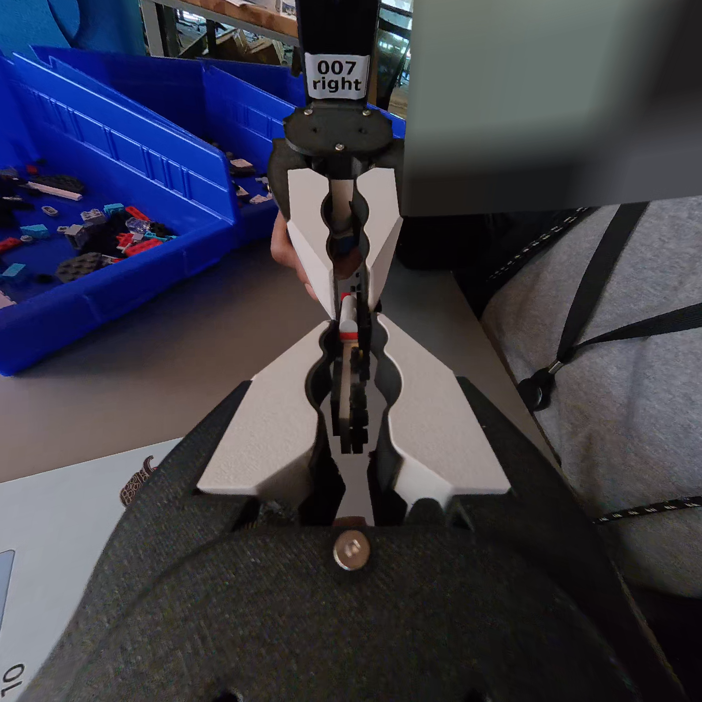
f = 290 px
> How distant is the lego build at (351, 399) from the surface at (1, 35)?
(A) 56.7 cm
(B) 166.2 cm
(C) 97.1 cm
A
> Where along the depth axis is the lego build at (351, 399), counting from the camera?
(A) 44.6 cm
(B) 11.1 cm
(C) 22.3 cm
B
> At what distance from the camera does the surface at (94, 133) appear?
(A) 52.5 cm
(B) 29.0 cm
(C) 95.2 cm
B
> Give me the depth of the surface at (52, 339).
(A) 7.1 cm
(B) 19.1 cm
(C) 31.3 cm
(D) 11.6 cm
B
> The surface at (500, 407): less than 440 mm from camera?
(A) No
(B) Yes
B
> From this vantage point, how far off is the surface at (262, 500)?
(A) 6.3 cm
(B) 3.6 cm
A
